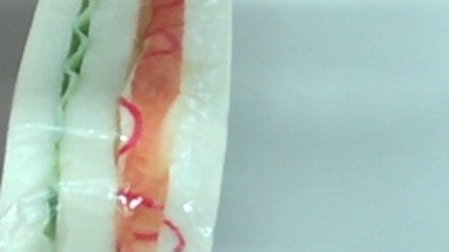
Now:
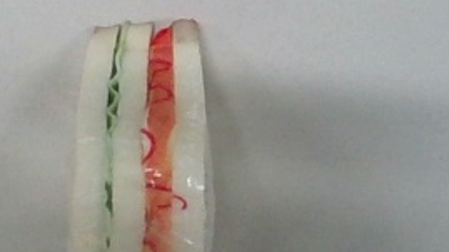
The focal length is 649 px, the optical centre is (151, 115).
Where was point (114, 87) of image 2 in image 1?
moved
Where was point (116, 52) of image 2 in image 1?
moved
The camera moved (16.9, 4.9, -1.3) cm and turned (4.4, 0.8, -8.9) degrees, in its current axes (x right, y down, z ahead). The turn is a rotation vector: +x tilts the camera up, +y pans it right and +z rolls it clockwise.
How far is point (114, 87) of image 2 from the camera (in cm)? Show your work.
Match in image 1: it moved, so can't triangulate
Estimated depth ≈ 26.0 cm
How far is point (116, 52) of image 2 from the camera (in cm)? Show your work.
Match in image 1: it moved, so can't triangulate
Estimated depth ≈ 27.4 cm
